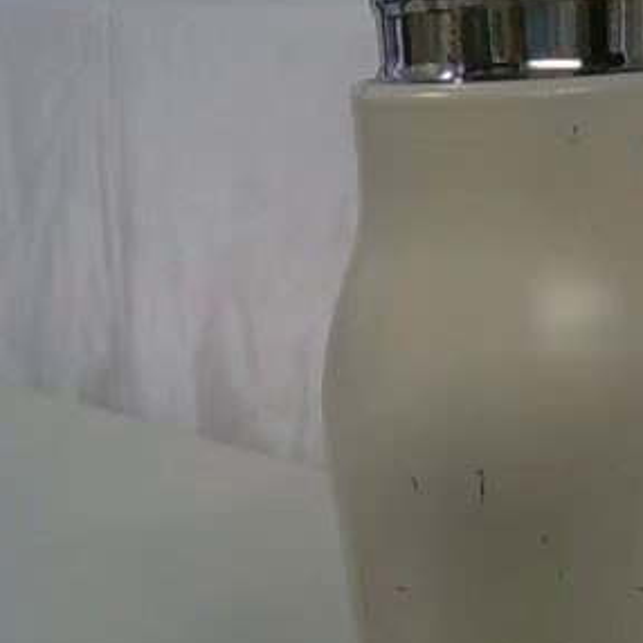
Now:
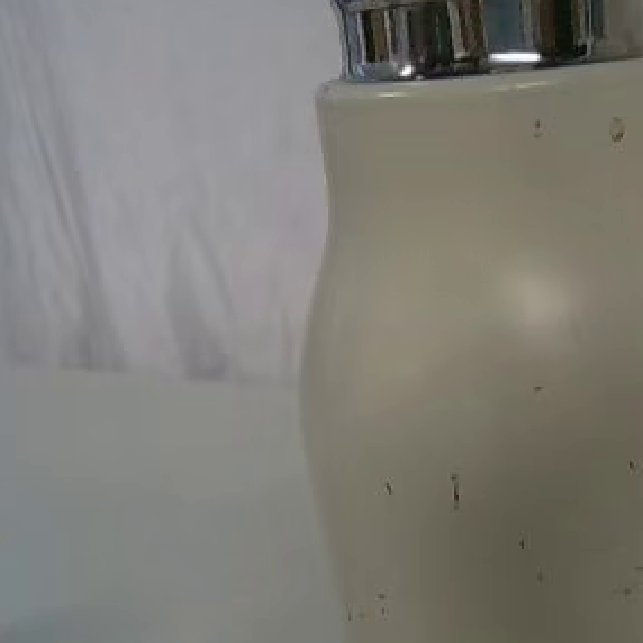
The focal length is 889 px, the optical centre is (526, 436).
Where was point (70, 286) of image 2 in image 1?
[102, 325]
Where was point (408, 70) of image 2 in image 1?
moved
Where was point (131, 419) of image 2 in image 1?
[150, 471]
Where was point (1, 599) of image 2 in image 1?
out of view
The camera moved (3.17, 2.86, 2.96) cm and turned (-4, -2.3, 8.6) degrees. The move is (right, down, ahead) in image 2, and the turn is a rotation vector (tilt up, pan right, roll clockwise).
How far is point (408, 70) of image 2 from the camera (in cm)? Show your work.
In image 1: it moved, so can't triangulate
Estimated depth ≈ 10.3 cm
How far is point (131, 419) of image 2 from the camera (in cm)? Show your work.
In image 1: (150, 471)
Lens distortion: small
With the camera's turn undone = (150, 471) rotated by (4, 2.3, -8.6) degrees = (197, 461)
Parallax in x = 197 - 131 = 66 px
Pixels from centre = 197 - 526 = -329 px
Depth = (focal length * move right - pixels from centre * move ahead) / parallax = (889 * 3.17 - (-329) * 2.96) / 66 = (2818.13 - (-973.84)) / 66 = 3791.97 / 66 = 57.5 cm
